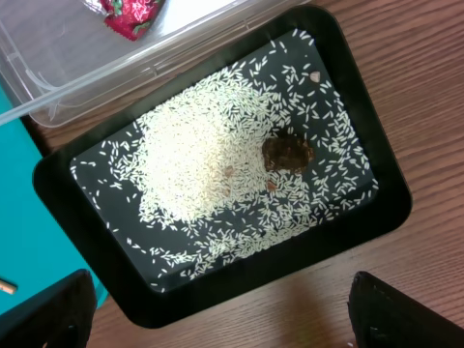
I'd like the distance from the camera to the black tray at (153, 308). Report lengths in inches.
Estimated at 12.5in.

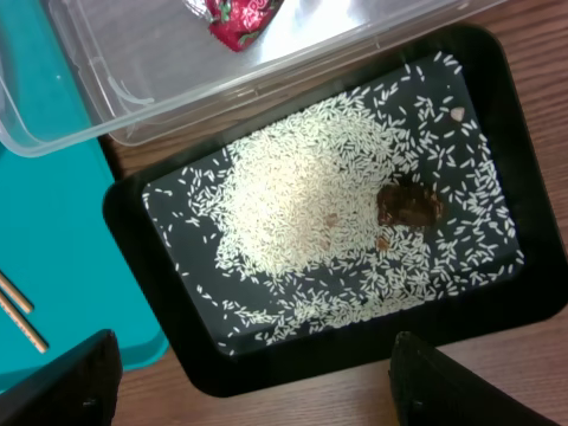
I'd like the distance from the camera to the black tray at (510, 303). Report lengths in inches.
Estimated at 10.3in.

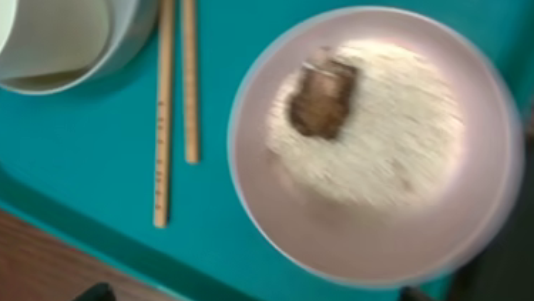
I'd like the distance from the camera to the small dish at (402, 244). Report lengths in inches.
Estimated at 8.7in.

